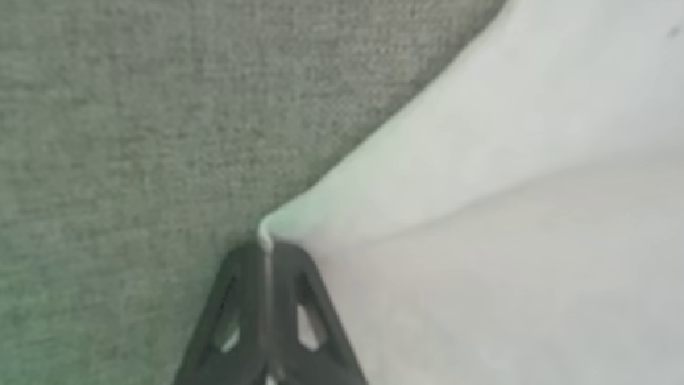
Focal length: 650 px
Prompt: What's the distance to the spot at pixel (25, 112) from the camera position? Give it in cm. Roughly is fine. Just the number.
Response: 7

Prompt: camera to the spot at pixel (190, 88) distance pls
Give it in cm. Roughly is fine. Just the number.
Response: 8

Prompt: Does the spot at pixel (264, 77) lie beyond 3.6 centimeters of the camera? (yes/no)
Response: yes

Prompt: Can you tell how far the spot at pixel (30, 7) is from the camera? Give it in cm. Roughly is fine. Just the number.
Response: 7

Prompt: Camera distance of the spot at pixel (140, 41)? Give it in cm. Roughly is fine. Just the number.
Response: 8

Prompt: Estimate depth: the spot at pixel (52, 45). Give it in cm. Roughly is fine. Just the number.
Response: 7

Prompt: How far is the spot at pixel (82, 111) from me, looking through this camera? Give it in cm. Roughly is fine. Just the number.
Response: 8

